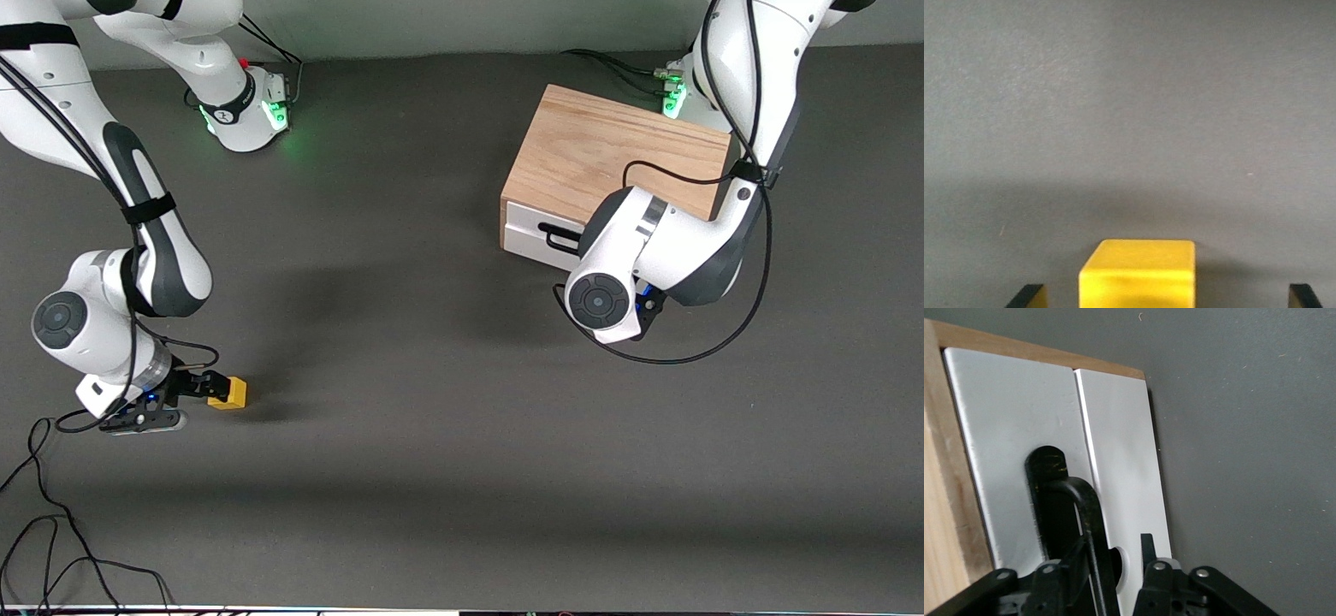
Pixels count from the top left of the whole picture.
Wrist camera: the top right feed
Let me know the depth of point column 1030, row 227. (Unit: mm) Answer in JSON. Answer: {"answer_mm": 237}
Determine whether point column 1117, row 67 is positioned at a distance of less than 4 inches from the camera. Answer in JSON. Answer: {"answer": false}
